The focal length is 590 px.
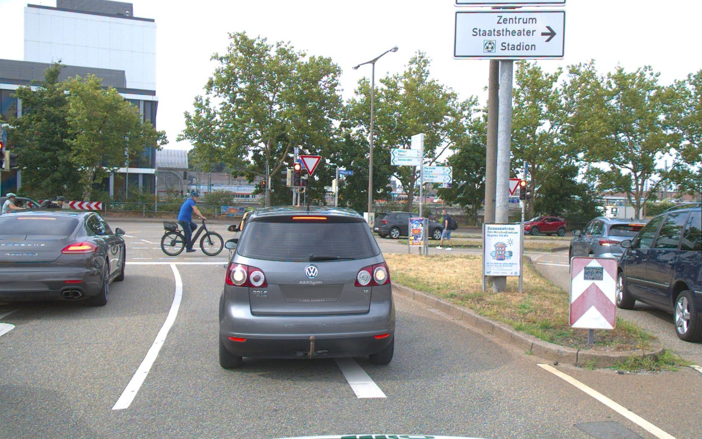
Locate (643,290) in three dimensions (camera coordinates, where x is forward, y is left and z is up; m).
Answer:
(9.31, -4.52, -1.12)

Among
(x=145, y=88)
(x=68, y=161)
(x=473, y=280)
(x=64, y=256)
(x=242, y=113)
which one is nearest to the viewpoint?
(x=64, y=256)

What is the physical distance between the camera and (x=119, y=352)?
21.0 ft

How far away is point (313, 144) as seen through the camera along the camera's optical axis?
4337 centimetres

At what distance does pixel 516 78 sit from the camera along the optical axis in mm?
10242

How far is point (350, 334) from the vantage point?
5305mm

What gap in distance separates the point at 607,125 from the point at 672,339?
4586 centimetres

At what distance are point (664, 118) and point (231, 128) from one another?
1543 inches

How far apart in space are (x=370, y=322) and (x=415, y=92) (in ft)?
132

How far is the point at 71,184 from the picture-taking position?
134 ft

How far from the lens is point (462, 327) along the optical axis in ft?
26.4

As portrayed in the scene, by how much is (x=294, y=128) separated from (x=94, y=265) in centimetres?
3554

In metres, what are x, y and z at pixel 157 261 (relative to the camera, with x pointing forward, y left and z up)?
(16.28, 5.50, -1.19)

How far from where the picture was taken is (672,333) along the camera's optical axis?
797 centimetres

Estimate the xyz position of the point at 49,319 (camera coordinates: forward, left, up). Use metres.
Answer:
(8.00, 4.16, -1.34)

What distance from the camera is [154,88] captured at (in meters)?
72.9

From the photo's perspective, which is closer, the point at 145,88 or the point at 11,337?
the point at 11,337

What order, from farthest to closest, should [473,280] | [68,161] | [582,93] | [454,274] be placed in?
[582,93], [68,161], [454,274], [473,280]

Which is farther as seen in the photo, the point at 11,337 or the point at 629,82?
the point at 629,82

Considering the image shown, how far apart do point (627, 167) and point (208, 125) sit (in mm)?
39083

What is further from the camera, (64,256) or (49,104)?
(49,104)

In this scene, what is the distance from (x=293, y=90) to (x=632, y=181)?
3493 cm

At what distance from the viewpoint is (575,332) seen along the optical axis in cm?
652
